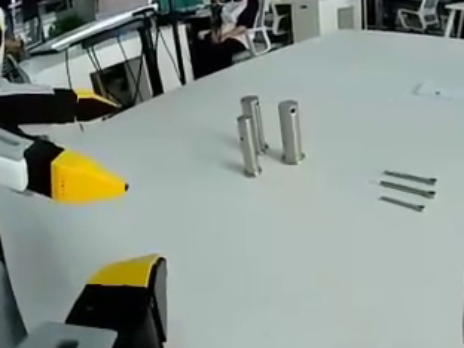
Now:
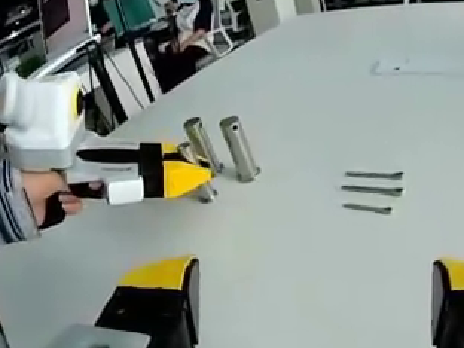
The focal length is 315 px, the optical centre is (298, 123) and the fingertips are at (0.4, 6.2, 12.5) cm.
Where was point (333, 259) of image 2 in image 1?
[368, 242]
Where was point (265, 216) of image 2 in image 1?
[307, 196]
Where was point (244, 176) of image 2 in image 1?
[289, 158]
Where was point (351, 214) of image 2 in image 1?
[386, 206]
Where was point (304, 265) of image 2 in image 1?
[341, 243]
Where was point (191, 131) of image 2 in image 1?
[247, 106]
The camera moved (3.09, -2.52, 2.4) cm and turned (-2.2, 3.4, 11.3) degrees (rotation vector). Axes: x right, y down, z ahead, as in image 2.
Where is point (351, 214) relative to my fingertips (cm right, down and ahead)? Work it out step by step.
In image 1: (386, 206)
Lens distortion: small
Corrected for the turn = (386, 206) rotated by (2.2, -3.4, -11.3) degrees = (379, 176)
Disparity in y = 176 - 214 = -38 px
Pixels from centre = 176 - 123 = 53 px
Depth = (focal length * move down - pixels from centre * move ahead) / disparity = (315 * (-2.52) - 53 * 2.4) / (-38) = (-793.8 - 127.2) / (-38) = -921 / (-38) = 24.2 cm
Right of the camera ≈ 4.2 cm
Down from the camera ≈ 7.2 cm
From the fingertips = (right, down, depth) - fingertips = (4.2, 7.2, 24.2) - (0.4, 6.2, 12.5) = (3.8, 1.0, 11.7) cm
If I closed now, would that point be between the fingertips? no
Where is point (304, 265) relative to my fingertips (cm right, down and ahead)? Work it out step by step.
In image 1: (341, 243)
Lens distortion: too large to triangulate
Depth ≈ 20.5 cm
Right of the camera ≈ 0.4 cm
Down from the camera ≈ 9.9 cm
From the fingertips = (right, down, depth) - fingertips = (0.4, 9.9, 20.5) - (0.4, 6.2, 12.5) = (0.0, 3.7, 8.0) cm
If I closed now, would that point be between the fingertips? no
